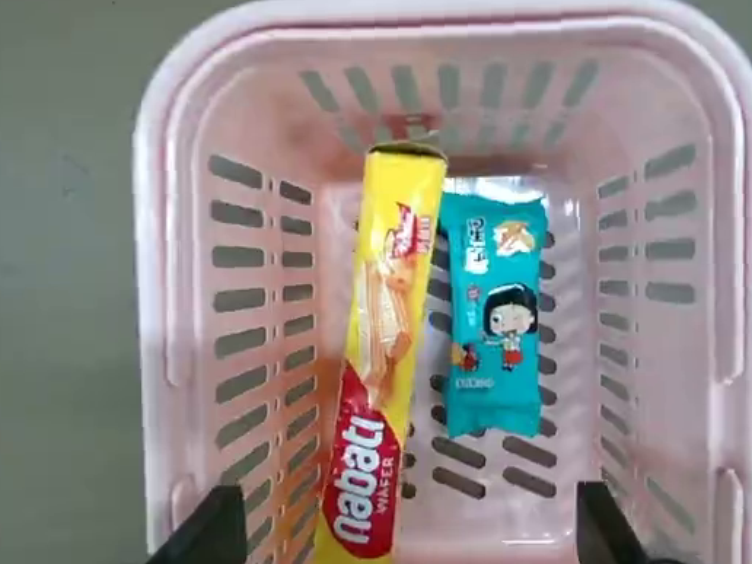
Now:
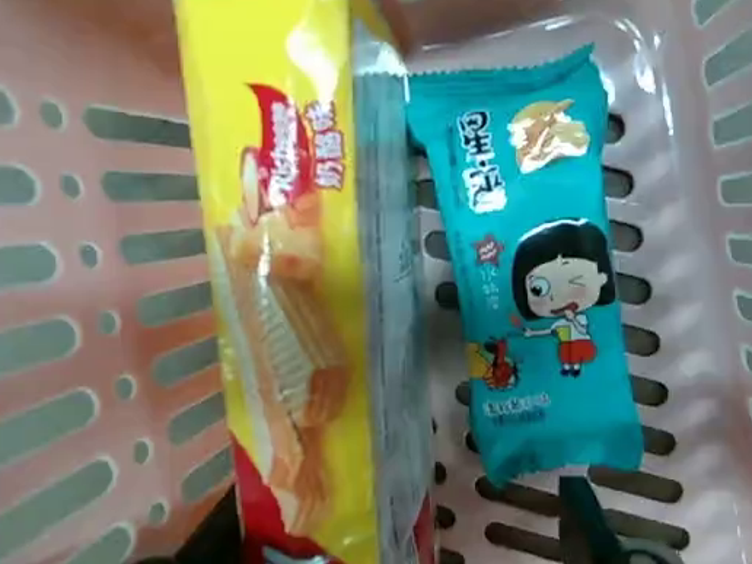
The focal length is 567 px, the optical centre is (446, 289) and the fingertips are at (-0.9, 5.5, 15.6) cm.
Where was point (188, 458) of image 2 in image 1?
[290, 381]
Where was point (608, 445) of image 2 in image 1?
[520, 416]
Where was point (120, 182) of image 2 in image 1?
[285, 222]
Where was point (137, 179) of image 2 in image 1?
[291, 221]
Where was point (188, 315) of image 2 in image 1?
[300, 300]
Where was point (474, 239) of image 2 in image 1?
[466, 285]
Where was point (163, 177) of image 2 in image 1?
[299, 221]
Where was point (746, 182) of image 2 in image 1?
[608, 284]
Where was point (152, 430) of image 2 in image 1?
[280, 359]
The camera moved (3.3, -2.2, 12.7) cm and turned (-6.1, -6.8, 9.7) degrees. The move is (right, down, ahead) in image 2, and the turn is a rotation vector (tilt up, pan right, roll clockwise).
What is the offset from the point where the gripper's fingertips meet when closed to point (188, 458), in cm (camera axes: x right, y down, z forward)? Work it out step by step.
Match in image 1: (290, 381)
Lens distortion: small
Corrected for the turn = (290, 381) rotated by (6.1, 6.8, -9.7) degrees = (374, 337)
Parallax in x = 374 − 188 = 186 px
Pixels from centre = 374 − 446 = -72 px
Depth = (focal length × move right − pixels from centre × move ahead) ÷ parallax = (567 × 3.3 − (-72) × 12.7) ÷ 186 = (1871.1 − (-914.4)) ÷ 186 = 2785.5 ÷ 186 = 15.0 cm
Right of the camera = (x − centre x) × depth ÷ focal length = (188 − 446) × 15.0 ÷ 567 = -6.8 cm
Down from the camera = (y − centre y) × depth ÷ focal length = (458 − 289) × 15.0 ÷ 567 = 4.5 cm
Offset = (right, down, depth) − fingertips = (-6.8, 4.5, 15.0) − (-0.9, 5.5, 15.6) = (-5.9, -1.0, -0.6) cm
Between the fingers? no
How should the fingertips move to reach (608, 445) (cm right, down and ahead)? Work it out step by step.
Match in image 1: (520, 416)
Lens distortion: small
Corrected for the turn = (520, 416) rotated by (6.1, 6.8, -9.7) degrees = (603, 336)
Parallax in y = 336 − 445 = -109 px
Pixels from centre = 336 − 289 = 47 px
Depth = (focal length × move down − pixels from centre × move ahead) ÷ parallax = (567 × (-2.2) − 47 × 12.7) ÷ (-109) = (-1247.4 − 596.9) ÷ (-109) = -1844.3 ÷ (-109) = 16.9 cm
Right of the camera = (x − centre x) × depth ÷ focal length = (608 − 446) × 16.9 ÷ 567 = 4.8 cm
Down from the camera = (y − centre y) × depth ÷ focal length = (445 − 289) × 16.9 ÷ 567 = 4.6 cm
Offset = (right, down, depth) − fingertips = (4.8, 4.6, 16.9) − (-0.9, 5.5, 15.6) = (5.7, -0.9, 1.3) cm
Between the fingers? no
